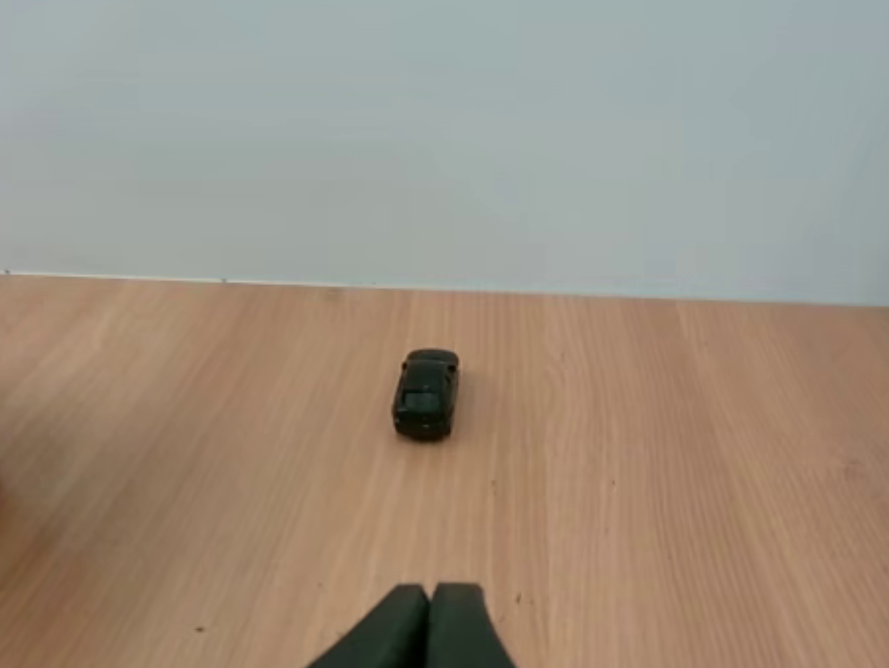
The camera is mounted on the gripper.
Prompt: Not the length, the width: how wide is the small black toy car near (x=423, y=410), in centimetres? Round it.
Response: 3 cm

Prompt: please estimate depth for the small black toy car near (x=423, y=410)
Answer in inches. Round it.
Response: 14 in

